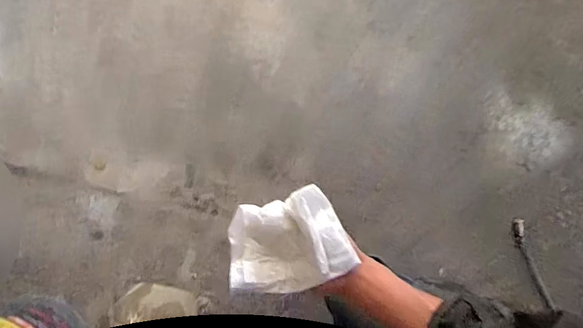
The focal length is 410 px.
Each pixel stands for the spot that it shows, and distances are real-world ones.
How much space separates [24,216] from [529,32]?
1.48m

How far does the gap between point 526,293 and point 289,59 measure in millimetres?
925

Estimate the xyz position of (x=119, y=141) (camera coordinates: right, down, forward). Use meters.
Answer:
(-0.423, -0.055, 1.013)

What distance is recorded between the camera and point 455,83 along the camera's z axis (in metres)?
1.17

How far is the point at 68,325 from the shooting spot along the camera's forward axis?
84.5 cm

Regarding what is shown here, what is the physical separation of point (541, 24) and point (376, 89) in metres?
0.60

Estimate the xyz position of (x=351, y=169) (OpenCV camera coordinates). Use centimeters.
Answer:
(16.4, 1.4, 111.4)

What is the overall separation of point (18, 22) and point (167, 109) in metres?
0.41

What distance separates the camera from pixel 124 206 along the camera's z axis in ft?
3.26

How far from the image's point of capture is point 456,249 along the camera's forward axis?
3.699ft

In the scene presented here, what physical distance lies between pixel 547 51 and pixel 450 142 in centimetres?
45.9

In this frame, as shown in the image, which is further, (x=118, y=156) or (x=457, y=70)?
(x=457, y=70)

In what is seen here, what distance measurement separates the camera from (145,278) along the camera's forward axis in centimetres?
98.8

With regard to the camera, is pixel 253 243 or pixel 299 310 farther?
pixel 299 310

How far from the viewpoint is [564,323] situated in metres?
0.36

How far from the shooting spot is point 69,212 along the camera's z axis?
0.97 meters

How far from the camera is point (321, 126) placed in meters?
1.12

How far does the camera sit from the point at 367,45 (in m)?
1.14

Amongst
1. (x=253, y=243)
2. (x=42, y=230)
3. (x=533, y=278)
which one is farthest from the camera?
(x=533, y=278)

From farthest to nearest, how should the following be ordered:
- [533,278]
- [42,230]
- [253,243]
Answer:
[533,278]
[42,230]
[253,243]

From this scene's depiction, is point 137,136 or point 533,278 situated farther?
point 533,278

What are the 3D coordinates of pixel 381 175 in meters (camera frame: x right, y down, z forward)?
(0.245, 0.033, 1.121)

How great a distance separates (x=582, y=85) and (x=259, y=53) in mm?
988
